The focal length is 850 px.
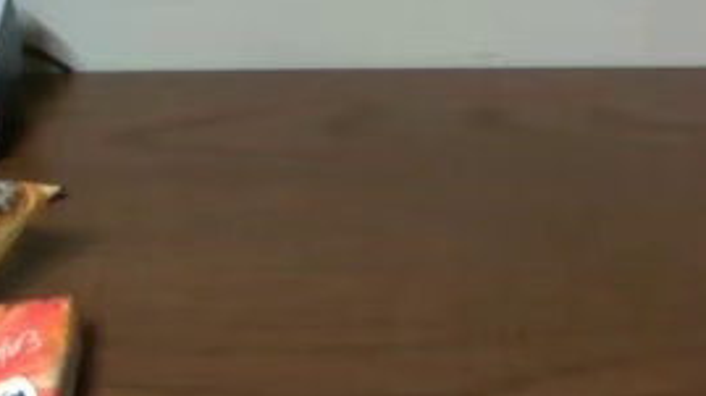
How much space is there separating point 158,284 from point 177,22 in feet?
0.858

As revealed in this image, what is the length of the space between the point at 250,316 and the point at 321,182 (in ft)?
0.392

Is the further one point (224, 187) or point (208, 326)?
point (224, 187)

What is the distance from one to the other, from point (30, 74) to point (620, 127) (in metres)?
0.406

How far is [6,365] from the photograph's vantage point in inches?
11.78

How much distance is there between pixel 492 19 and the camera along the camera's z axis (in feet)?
1.960

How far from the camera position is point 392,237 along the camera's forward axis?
0.427m

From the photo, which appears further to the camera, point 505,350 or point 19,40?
point 19,40

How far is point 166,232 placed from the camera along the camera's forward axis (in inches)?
16.85

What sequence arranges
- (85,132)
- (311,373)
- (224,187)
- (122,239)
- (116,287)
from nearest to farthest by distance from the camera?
1. (311,373)
2. (116,287)
3. (122,239)
4. (224,187)
5. (85,132)

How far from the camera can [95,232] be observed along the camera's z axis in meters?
0.427

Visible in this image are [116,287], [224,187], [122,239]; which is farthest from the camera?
[224,187]

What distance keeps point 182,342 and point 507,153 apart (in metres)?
0.236

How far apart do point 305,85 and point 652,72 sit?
24.0cm

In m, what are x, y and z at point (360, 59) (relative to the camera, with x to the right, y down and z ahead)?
(0.004, -0.098, 0.609)

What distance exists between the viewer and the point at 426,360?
1.150 ft

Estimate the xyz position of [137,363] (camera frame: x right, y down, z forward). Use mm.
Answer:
(-89, 68, 344)

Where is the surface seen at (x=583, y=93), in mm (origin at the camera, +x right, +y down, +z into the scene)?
(150, -69, 579)

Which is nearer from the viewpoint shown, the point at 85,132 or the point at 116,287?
the point at 116,287

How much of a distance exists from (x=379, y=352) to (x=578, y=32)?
1.112 feet

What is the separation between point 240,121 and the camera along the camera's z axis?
0.537 m

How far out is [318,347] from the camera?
355 mm

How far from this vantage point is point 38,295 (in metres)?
0.381
